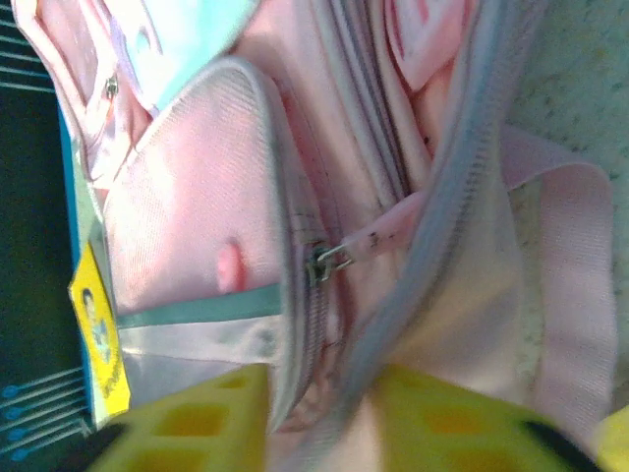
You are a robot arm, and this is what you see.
[request] Which would the camera see as farther away: pixel column 287, row 163 or pixel column 402, row 408?
1: pixel column 402, row 408 2: pixel column 287, row 163
[reply] 2
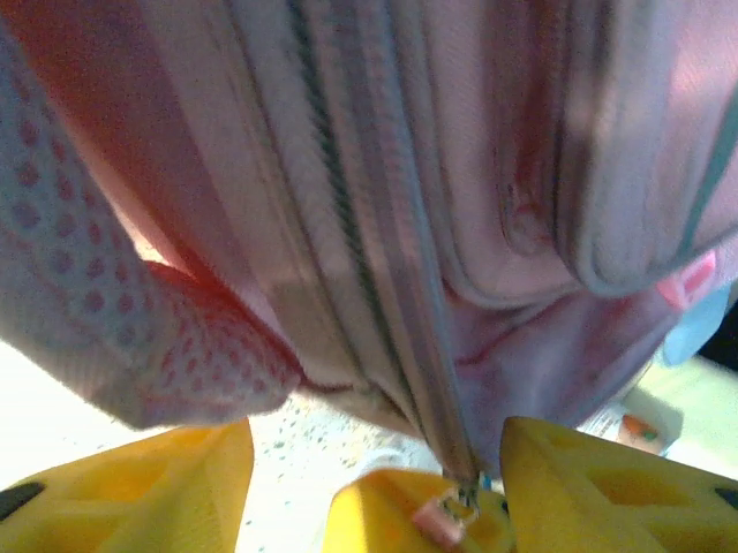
[request] Which would the camera see as farther away: pixel column 72, row 515 or pixel column 249, row 537?
1: pixel column 72, row 515 2: pixel column 249, row 537
[reply] 2
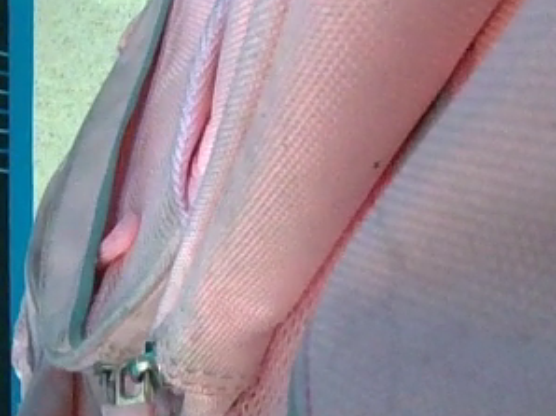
[request] Which would the camera see as farther away: pixel column 379, row 316 or pixel column 116, row 41?
1: pixel column 116, row 41 2: pixel column 379, row 316
[reply] 1
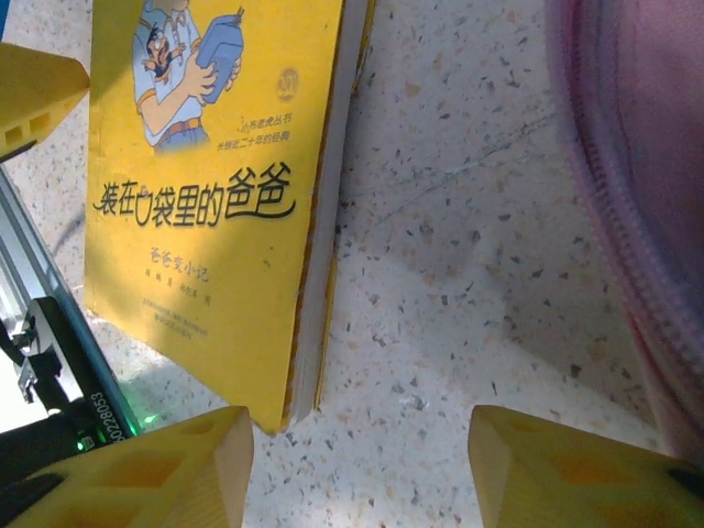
[request] Which would the camera see as farther away: pixel column 121, row 168 or pixel column 267, row 387?
1: pixel column 267, row 387 2: pixel column 121, row 168
[reply] 2
